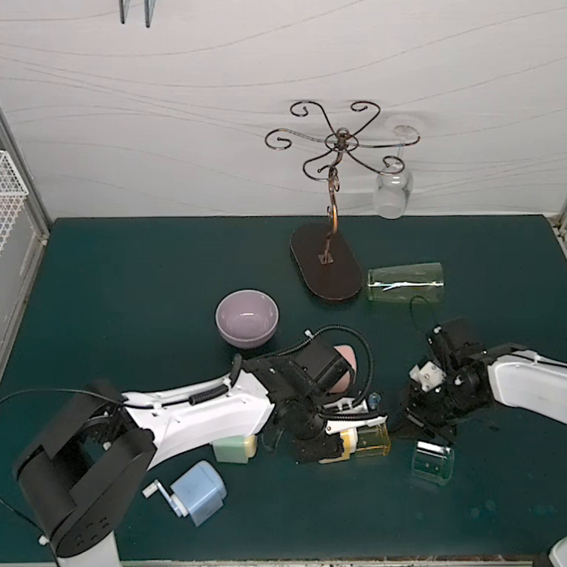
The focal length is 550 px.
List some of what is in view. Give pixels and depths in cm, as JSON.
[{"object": "green clear tray", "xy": [432, 461], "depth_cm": 89.6}, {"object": "blue pencil sharpener", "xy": [198, 495], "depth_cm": 78.1}, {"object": "clear hanging wine glass", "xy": [395, 188], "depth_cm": 101.3}, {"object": "copper wine glass stand", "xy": [324, 252], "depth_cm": 113.5}]
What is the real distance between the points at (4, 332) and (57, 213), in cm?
29.8
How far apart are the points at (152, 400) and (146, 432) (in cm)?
4.4
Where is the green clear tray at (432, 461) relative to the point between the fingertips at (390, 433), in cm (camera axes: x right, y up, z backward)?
6.6, -4.2, 1.2
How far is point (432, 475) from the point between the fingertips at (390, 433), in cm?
9.0
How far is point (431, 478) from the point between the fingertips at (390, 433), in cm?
9.2
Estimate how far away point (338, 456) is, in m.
0.763
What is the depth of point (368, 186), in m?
1.001
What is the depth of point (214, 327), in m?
0.997
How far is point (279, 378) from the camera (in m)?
0.659
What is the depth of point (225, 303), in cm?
101.8
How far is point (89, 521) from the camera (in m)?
0.450
